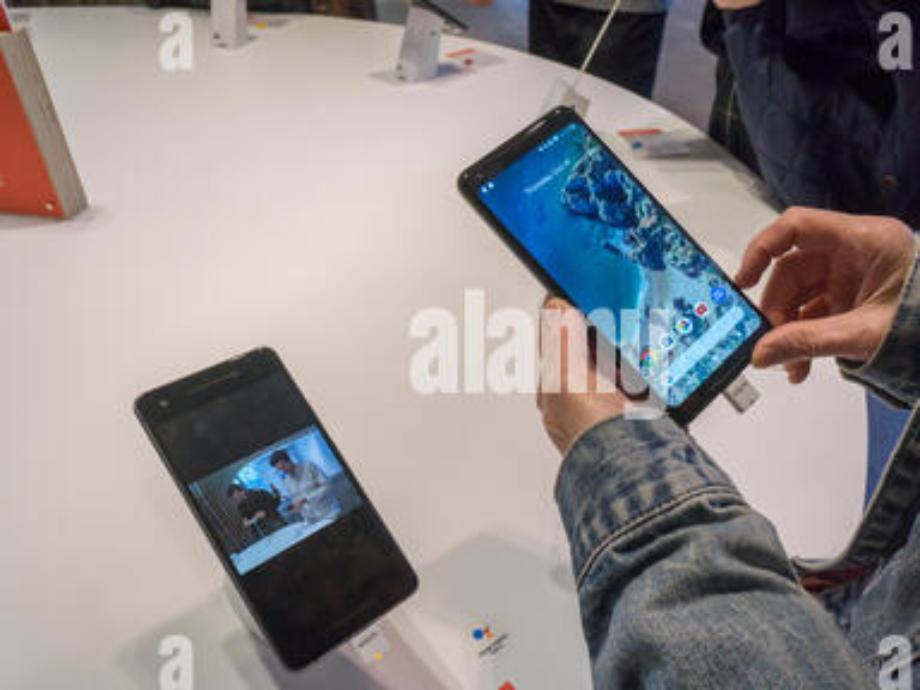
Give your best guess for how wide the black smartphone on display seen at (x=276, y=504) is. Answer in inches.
2.7in.
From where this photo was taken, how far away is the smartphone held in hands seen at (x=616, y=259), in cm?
51.7cm.
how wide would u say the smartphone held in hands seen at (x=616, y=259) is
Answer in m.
0.069m.
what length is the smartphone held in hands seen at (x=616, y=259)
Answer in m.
0.177m.
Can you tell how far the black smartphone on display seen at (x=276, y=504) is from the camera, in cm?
42.9cm.
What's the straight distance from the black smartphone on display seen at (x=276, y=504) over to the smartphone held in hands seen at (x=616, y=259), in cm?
21.9cm.
